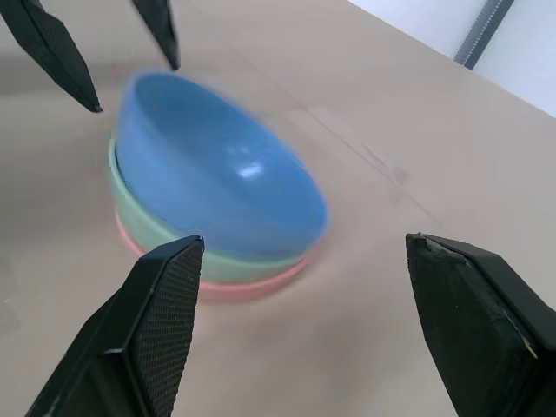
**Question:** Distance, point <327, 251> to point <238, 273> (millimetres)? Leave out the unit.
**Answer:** 91

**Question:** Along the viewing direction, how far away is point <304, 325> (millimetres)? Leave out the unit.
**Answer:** 212

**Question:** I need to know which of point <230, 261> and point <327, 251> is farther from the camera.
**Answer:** point <327, 251>

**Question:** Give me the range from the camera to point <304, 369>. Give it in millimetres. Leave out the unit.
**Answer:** 194

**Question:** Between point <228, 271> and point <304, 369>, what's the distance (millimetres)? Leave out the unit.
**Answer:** 72

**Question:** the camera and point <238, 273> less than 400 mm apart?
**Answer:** yes

